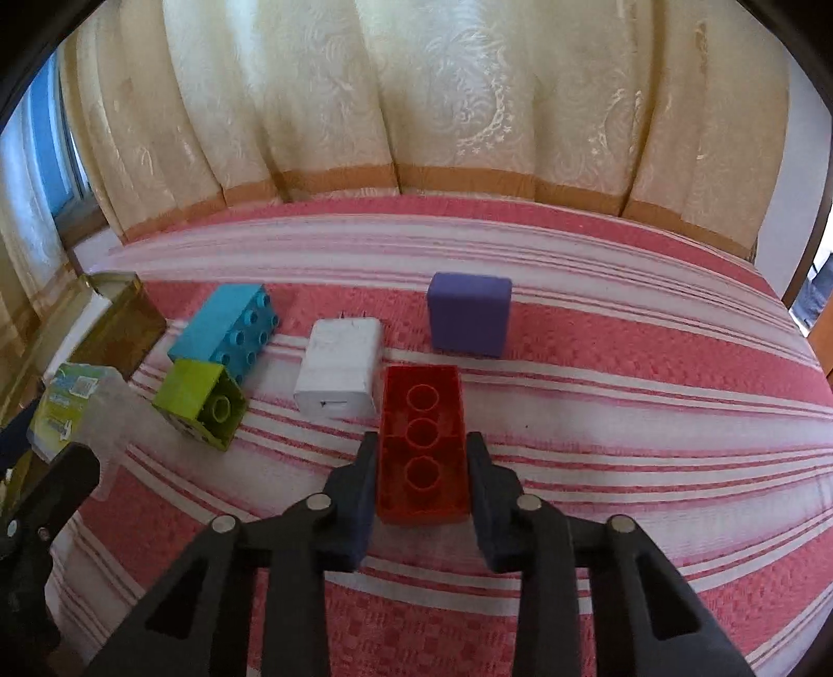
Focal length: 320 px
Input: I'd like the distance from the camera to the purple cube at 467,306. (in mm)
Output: 146 mm
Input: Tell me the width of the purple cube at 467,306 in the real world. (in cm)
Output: 3.8 cm
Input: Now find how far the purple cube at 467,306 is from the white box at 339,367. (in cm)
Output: 6.5 cm
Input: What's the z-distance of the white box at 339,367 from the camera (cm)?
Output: 14.1 cm
